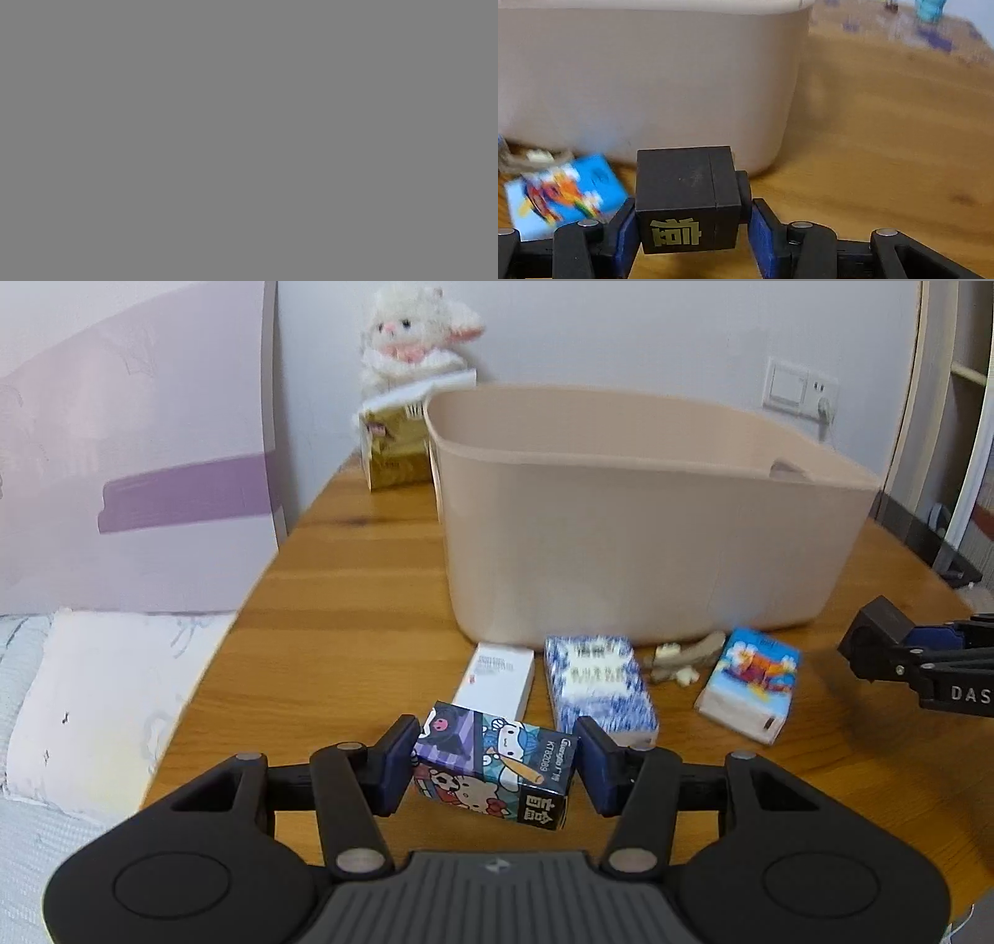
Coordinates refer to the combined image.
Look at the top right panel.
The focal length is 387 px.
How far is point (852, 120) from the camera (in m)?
0.302
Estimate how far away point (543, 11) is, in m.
0.176
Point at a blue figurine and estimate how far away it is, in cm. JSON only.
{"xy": [931, 7], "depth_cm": 50.7}
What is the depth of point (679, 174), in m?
0.131
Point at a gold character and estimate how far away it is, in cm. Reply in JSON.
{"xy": [677, 233], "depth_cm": 12.4}
